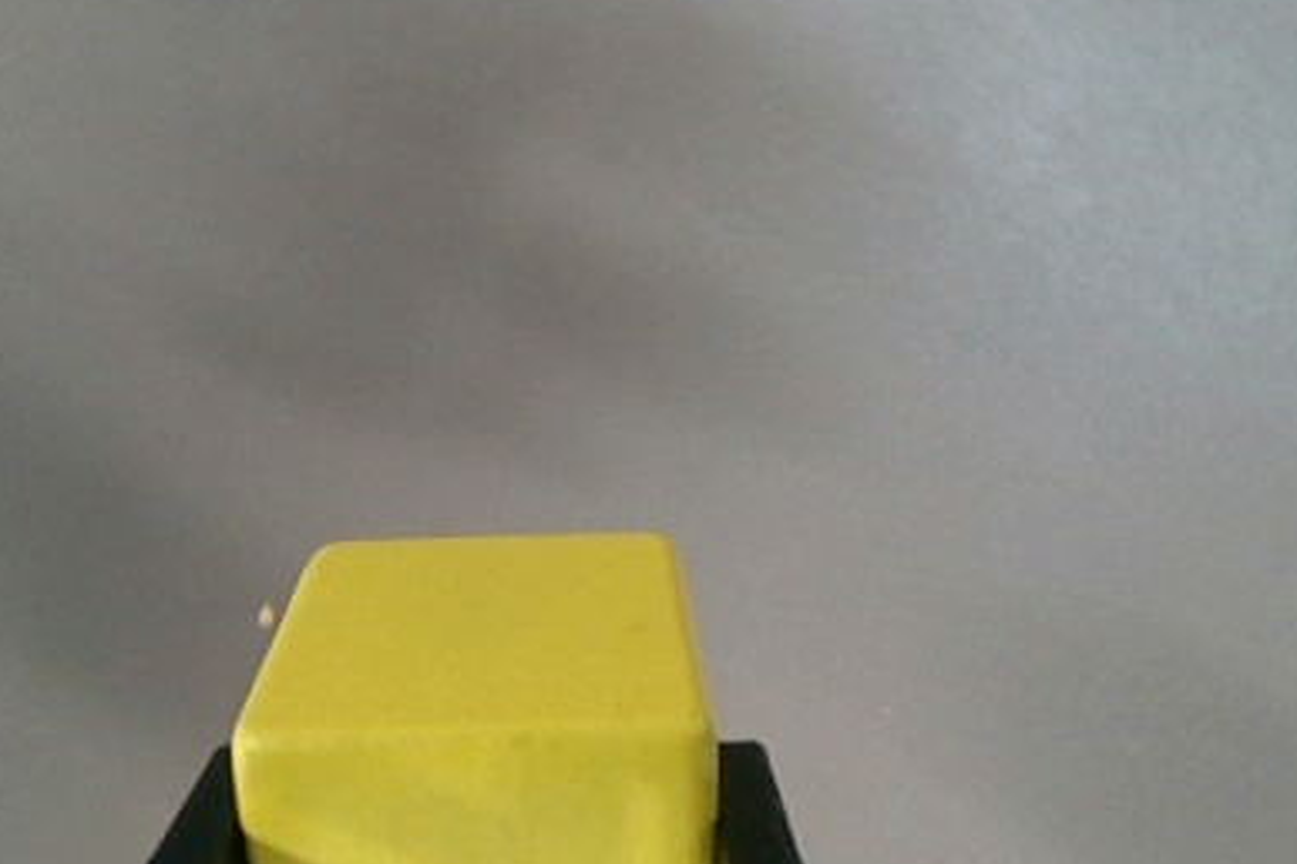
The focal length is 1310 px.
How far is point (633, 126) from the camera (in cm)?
32.9
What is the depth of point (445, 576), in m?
0.167
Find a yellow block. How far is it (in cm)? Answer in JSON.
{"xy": [475, 748], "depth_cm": 13.0}
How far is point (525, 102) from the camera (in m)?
0.333
